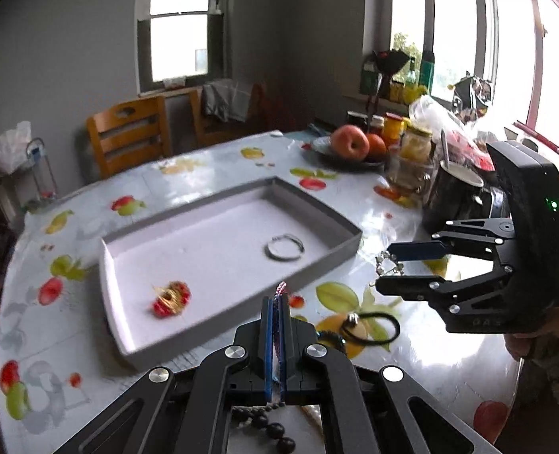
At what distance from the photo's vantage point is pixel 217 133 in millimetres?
1176

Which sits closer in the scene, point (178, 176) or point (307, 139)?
point (178, 176)

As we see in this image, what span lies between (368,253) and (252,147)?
45.5cm

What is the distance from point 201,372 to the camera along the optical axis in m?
0.06

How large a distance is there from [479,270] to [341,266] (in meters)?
0.24

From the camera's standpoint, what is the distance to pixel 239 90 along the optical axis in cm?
112.4

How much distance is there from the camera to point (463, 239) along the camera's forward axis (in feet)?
0.55

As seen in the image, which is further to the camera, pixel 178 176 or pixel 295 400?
pixel 178 176

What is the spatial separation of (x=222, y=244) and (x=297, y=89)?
52.15 inches

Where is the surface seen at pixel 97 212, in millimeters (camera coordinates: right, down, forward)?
(-350, -34, 379)

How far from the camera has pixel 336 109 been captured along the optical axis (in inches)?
44.90

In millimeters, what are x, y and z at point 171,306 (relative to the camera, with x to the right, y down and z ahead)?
(-109, 79, 221)

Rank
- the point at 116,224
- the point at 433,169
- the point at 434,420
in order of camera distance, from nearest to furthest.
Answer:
the point at 434,420 < the point at 116,224 < the point at 433,169

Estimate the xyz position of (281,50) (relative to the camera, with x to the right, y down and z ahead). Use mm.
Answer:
(17, -1125, 1264)

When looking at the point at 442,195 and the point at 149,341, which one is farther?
the point at 442,195

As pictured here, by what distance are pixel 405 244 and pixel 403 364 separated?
4.53 inches

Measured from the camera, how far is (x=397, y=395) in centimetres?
5.2

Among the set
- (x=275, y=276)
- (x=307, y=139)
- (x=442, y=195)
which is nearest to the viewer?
(x=275, y=276)

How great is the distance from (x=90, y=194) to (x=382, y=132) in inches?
30.91

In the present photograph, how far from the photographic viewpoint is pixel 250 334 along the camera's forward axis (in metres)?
0.09

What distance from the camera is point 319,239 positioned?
330 mm

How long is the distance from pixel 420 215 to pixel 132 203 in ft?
1.76

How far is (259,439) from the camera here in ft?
0.44
